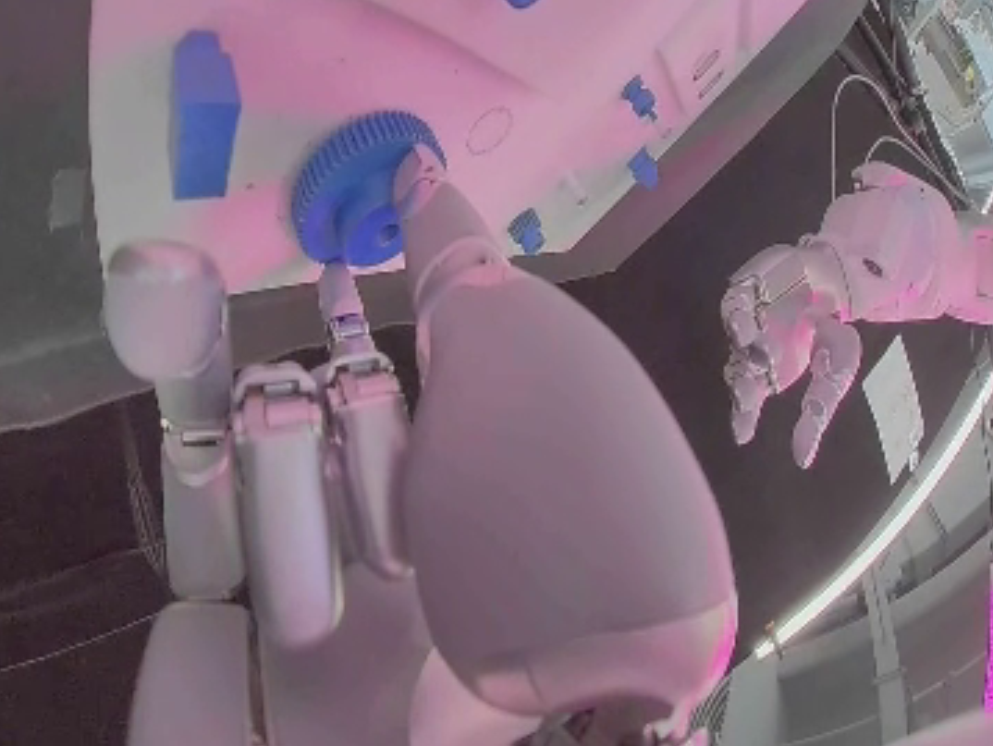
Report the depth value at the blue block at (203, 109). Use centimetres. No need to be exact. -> Roughly 6 centimetres
